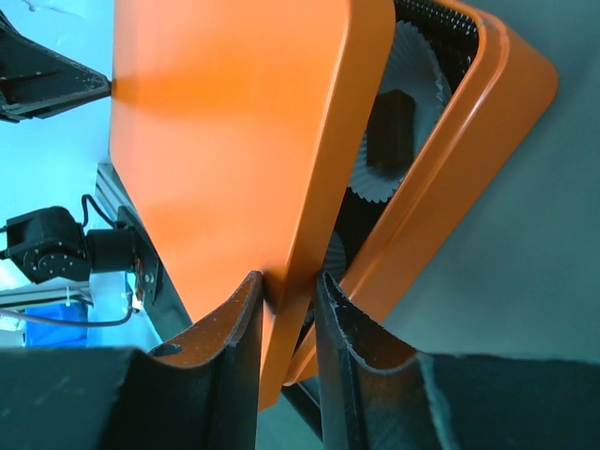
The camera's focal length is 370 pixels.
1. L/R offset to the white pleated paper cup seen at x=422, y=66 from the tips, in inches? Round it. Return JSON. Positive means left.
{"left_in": -2}
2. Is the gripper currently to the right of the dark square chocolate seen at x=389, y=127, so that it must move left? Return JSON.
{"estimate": false}
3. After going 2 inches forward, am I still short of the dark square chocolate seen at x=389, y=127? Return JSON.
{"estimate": true}
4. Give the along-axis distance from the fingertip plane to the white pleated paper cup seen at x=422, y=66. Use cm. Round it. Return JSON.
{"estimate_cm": 7}
